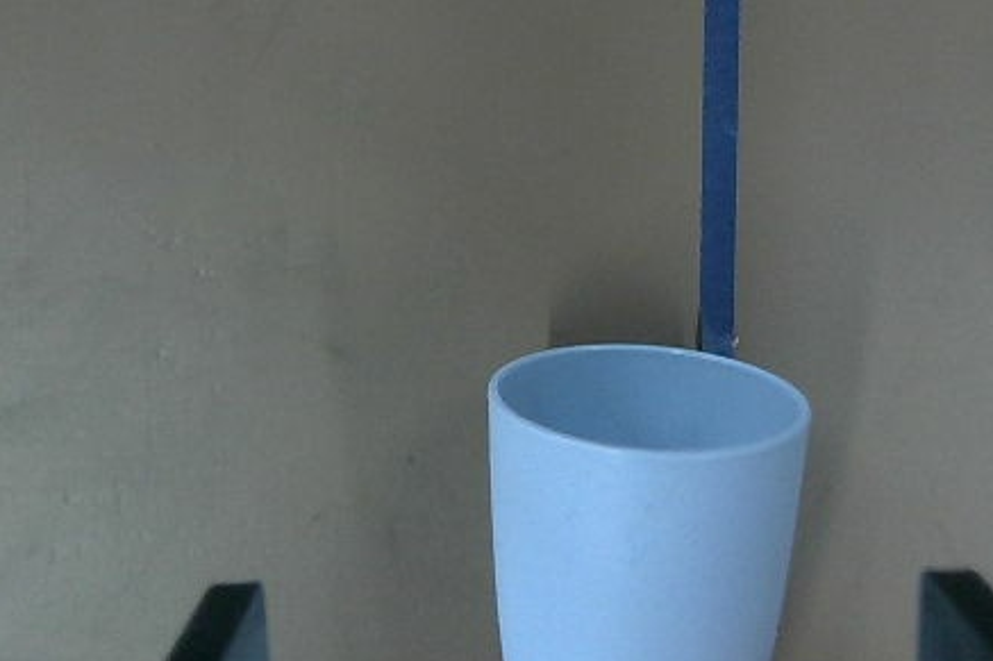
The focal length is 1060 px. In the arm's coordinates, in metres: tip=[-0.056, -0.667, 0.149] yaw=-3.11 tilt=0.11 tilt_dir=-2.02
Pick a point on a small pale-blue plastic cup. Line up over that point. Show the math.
Small pale-blue plastic cup: pixel (646, 464)
Where the gripper would land: (546, 474)
Gap right in the picture ≈ 0.020 m
Gap up in the picture ≈ 0.004 m
Picture right, in the arm's axes = (cos(yaw), sin(yaw)) = (cos(-3.11), sin(-3.11)) = (-1.000, -0.032)
Picture up, in the arm's axes = (-sin(yaw), cos(yaw)) = (0.032, -1.000)
Move = gap right · picture right + gap up · picture up = 0.020 · (-1.000, -0.032) + 0.004 · (0.032, -1.000) = (-0.020, -0.005) m
New position = tip + move = (-0.056, -0.667) + (-0.020, -0.005) = (-0.076, -0.672) m
Length of the move = √((-0.020)² + (-0.005)²) = 0.021 m
Lined up already (within 0.02 m)? 0.021 ≥ 0.02, so no
